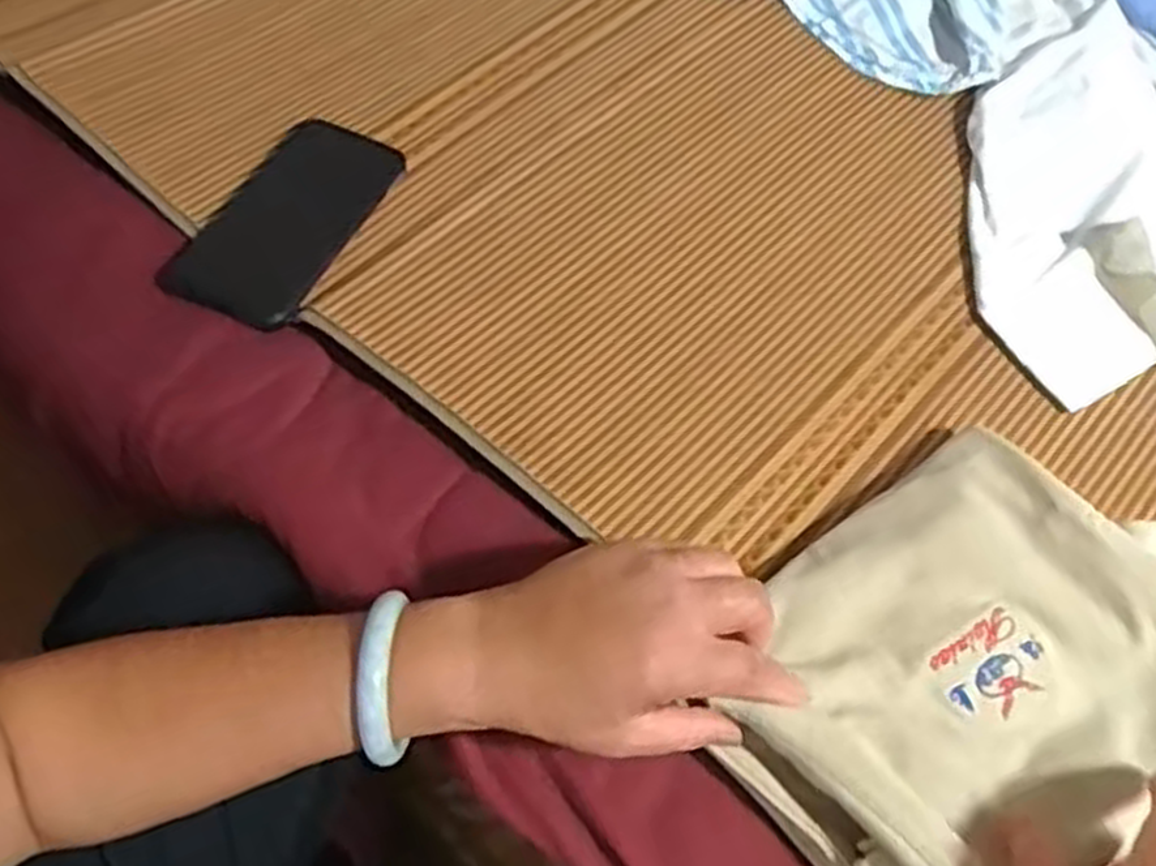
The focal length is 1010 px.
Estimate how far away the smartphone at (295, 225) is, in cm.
64.3
